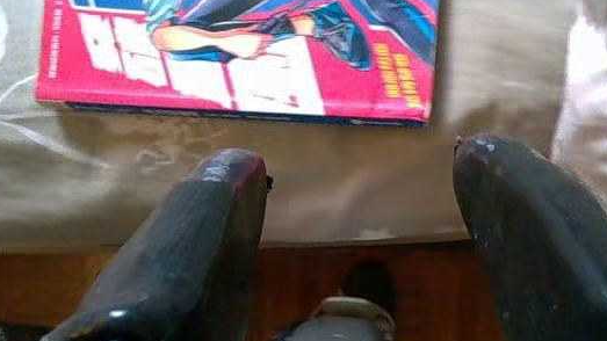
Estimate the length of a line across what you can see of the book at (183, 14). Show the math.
Physical size ≈ 21.3 cm
Edge pixels: (44, 9), (436, 24)
Size in pixels = √((436 - 44)² + (24 - 9)²) = 392 px
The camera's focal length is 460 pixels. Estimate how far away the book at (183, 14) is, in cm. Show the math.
Distance = focal length · physical size / size in pixels = 460 · 21.3 / 392 = 25.0 cm
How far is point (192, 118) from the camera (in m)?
0.256
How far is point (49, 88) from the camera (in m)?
0.248
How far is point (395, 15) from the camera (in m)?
0.240
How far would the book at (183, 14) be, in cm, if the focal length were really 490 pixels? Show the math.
Distance = focal length · physical size / size in pixels = 490 · 21.3 / 392 = 26.6 cm
